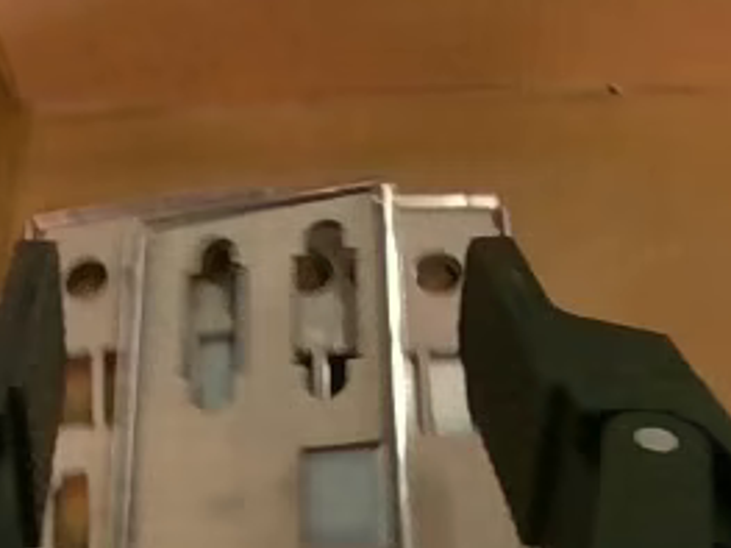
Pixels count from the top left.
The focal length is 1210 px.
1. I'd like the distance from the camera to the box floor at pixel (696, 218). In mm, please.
The box floor at pixel (696, 218) sits about 228 mm away.
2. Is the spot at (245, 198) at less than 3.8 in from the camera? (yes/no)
No
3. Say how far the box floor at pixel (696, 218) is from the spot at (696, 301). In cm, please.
1.7 cm
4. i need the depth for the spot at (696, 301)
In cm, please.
Its depth is about 22.0 cm.
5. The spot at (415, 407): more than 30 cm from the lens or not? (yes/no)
No
